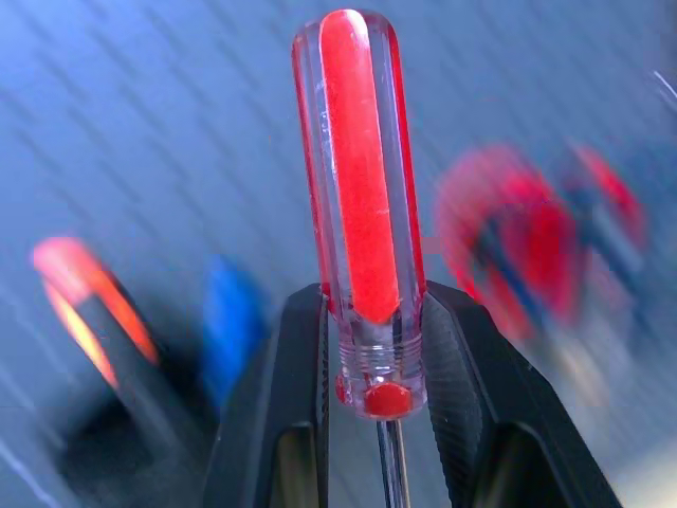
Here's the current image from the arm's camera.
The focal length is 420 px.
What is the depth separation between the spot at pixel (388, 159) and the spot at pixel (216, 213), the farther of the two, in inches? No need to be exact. 6
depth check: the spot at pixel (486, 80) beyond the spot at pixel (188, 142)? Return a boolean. true
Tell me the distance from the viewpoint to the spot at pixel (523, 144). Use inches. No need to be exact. 10
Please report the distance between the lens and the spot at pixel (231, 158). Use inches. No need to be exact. 9
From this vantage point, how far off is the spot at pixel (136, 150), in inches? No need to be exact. 8
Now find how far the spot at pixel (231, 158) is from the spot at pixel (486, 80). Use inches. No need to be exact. 6
